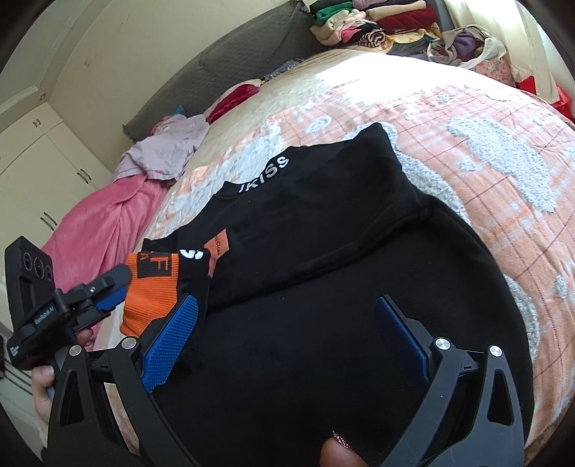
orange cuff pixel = x=147, y=287
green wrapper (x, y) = Not visible
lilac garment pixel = x=169, y=147
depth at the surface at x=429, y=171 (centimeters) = 18.3
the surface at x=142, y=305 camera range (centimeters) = 14.7
